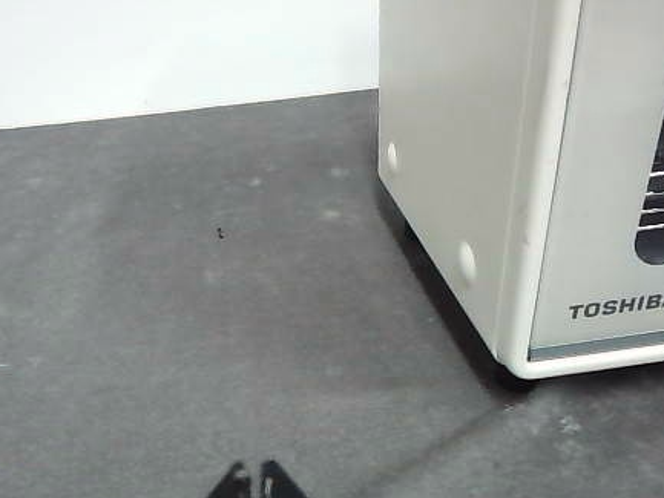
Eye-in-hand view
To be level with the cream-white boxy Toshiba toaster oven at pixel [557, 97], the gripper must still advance 10.3cm.
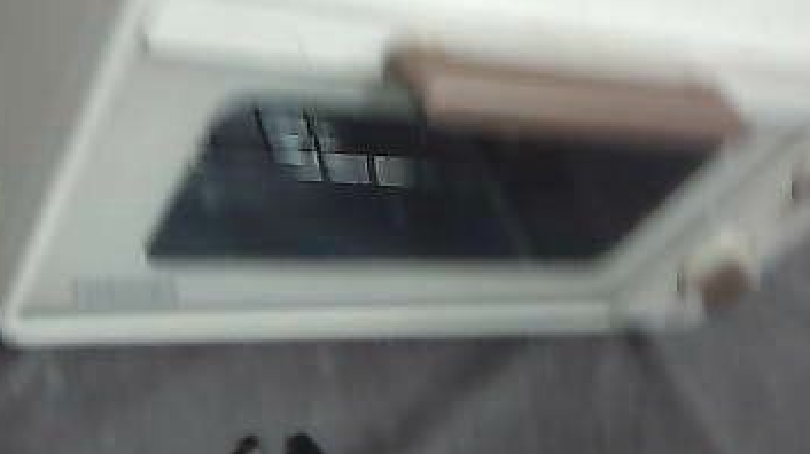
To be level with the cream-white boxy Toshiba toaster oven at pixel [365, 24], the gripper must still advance 17.7cm.
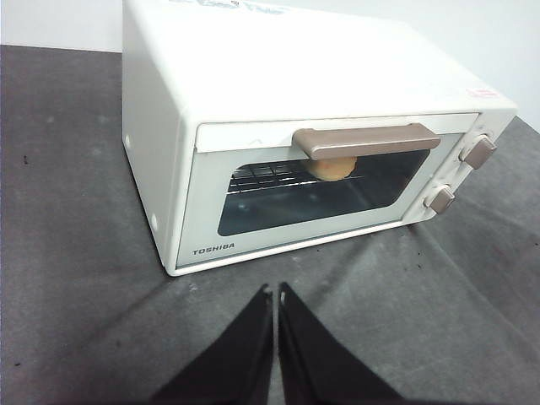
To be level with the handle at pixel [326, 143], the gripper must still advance 15.6cm.
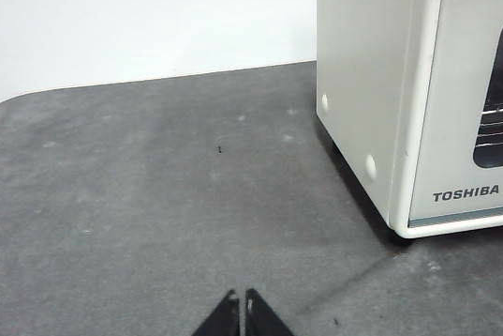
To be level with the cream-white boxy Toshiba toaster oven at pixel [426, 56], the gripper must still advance 10.2cm.
